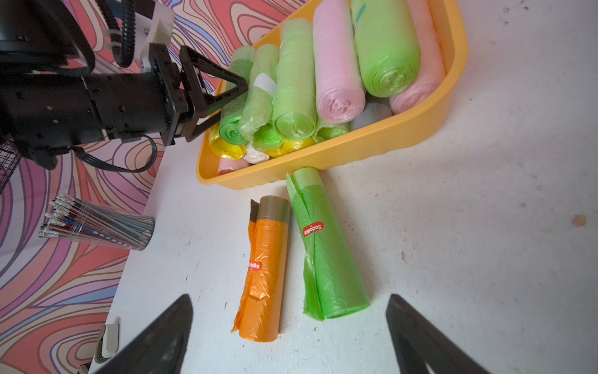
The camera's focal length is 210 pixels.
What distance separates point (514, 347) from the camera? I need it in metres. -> About 0.140 metres.
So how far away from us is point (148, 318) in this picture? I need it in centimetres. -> Maybe 41.8 centimetres.
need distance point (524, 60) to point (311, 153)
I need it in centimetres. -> Best guess: 20.7 centimetres.
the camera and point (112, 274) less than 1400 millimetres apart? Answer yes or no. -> Yes
